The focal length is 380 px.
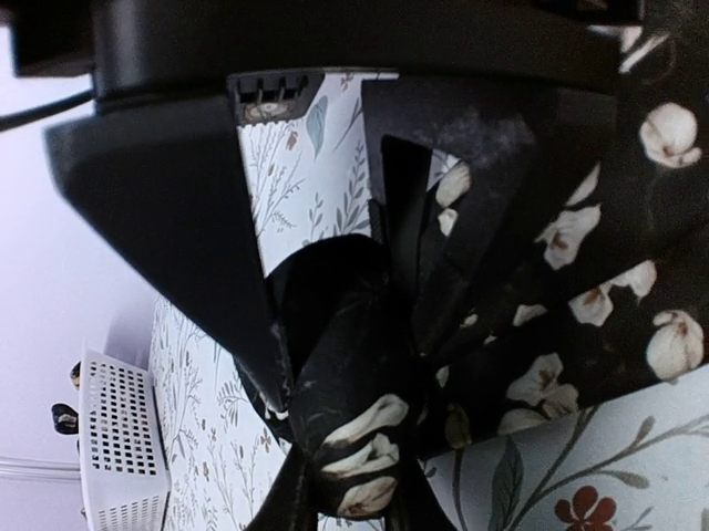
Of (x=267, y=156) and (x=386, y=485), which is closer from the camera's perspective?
(x=386, y=485)

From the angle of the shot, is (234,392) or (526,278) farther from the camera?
(234,392)

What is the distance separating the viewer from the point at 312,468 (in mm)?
68

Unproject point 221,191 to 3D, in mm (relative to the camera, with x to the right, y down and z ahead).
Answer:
(-13, -7, 35)

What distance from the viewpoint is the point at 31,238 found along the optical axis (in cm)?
39.7

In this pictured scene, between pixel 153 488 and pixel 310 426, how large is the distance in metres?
0.410

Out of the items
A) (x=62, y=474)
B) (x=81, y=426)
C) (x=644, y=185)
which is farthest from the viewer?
(x=62, y=474)

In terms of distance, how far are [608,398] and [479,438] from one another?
33 millimetres

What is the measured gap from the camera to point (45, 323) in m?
0.446

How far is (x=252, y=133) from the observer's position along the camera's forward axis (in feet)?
0.818

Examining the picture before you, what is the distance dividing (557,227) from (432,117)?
0.110 ft

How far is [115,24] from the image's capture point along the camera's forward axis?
25mm

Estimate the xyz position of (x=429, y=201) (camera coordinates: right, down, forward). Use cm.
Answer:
(2.0, -1.5, 9.4)

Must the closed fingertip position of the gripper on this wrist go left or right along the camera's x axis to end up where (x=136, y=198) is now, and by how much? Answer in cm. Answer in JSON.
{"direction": "left", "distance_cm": 2.1}

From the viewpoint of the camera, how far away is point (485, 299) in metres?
0.080

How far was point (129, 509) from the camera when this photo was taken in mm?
314

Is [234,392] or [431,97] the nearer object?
[431,97]

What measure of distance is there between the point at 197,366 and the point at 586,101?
1.017 feet

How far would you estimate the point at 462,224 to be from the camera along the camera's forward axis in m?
0.064

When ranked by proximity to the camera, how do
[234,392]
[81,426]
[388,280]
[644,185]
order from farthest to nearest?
[81,426]
[234,392]
[388,280]
[644,185]

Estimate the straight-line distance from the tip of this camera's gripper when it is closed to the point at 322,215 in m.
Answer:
0.095

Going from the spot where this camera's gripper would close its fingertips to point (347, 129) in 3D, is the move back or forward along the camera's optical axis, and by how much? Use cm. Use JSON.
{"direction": "forward", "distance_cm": 5.8}

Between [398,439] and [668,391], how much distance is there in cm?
5.5

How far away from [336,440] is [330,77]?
16.2cm

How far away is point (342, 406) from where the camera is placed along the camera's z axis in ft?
0.224

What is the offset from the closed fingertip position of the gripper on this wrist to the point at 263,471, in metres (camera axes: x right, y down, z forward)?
(-0.046, 0.059, 0.079)

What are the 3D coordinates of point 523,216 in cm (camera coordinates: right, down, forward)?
(2.8, -0.7, 5.7)
